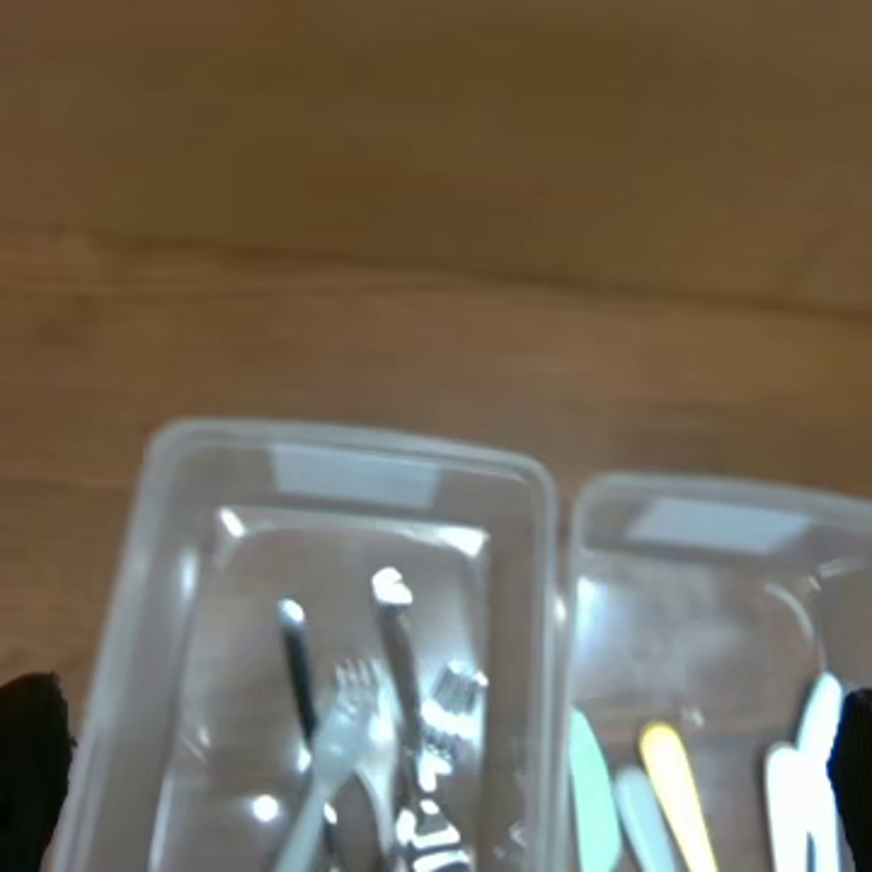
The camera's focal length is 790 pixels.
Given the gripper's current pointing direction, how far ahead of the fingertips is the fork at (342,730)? 22.1 centimeters
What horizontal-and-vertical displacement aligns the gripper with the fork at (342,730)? left by 5.7 centimeters; down by 23.6 centimeters
